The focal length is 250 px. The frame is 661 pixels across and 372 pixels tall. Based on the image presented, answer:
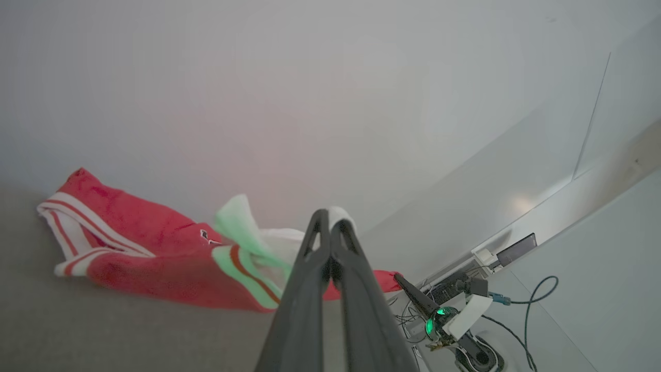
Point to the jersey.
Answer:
[149,237]

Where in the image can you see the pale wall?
(310, 103)

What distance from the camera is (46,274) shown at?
0.684 feet

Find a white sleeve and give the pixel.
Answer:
(278, 243)
